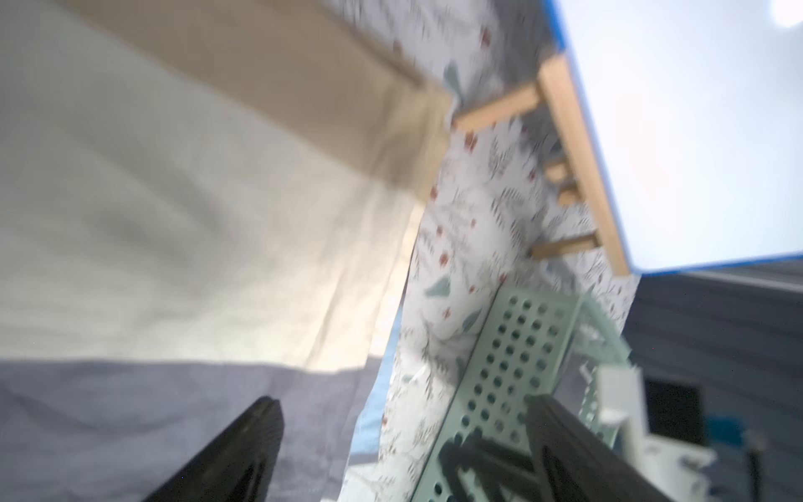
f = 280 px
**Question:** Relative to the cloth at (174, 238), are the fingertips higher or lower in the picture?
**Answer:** Lower

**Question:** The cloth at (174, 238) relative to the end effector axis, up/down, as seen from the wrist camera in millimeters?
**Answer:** 32 mm up

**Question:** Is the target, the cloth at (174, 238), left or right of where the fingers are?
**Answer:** Left

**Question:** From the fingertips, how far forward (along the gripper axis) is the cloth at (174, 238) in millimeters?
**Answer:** 61 mm

